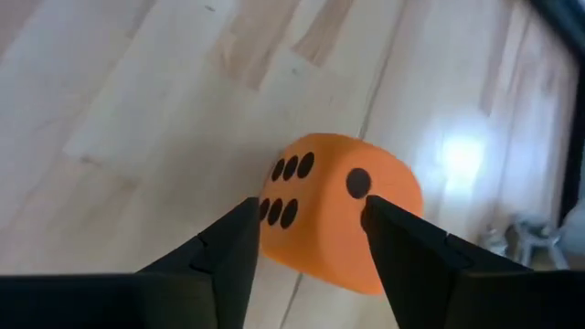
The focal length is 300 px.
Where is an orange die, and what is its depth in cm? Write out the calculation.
Position in the image: (334, 169)
Endpoints: (309, 274), (368, 143)
Size in pixels = sqrt((368 - 309)^2 + (274 - 143)^2) = 144 px
Physical size: about 7.7 cm
Depth = focal length * physical size / size in pixels = 300 * 7.7 / 144 = 16.0 cm
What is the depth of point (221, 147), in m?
0.210
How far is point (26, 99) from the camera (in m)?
0.163
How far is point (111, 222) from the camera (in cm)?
17.7
